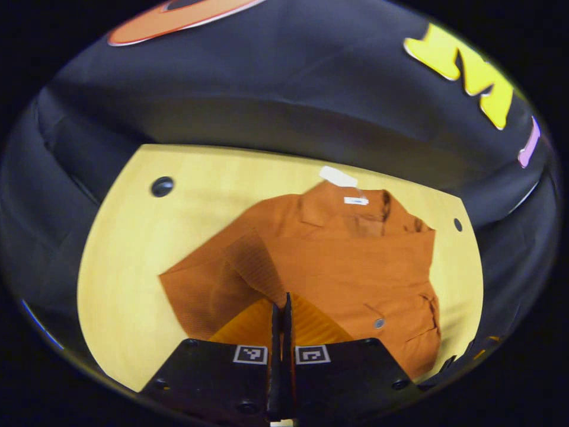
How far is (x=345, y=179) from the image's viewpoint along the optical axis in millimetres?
390

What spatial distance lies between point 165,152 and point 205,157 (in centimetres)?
11.9

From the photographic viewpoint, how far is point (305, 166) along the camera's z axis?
383 mm

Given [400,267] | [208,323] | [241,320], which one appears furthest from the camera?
[400,267]

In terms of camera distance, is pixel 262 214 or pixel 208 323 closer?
pixel 208 323

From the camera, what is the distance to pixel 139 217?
11.02 inches

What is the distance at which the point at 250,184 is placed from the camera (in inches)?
13.39

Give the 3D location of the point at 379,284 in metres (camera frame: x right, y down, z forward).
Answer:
(0.165, 0.140, 0.278)

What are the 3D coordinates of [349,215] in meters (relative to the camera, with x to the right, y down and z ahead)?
(0.121, 0.004, 0.339)

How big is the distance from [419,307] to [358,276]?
171 millimetres

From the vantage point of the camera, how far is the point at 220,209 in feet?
1.02

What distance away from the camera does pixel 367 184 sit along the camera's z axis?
40.1 cm

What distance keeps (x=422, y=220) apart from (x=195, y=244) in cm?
48.7

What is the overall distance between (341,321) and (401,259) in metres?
0.18

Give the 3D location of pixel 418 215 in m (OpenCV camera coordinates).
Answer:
(0.339, 0.004, 0.395)

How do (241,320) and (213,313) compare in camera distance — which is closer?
(241,320)

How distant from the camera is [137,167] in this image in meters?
0.34

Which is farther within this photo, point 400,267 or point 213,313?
point 400,267

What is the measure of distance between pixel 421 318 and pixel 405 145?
395 mm

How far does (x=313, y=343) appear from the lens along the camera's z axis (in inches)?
3.11

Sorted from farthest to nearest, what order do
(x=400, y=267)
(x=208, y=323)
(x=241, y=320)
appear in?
(x=400, y=267)
(x=208, y=323)
(x=241, y=320)

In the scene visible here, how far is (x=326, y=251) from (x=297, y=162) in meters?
0.22

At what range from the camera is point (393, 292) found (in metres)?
0.27
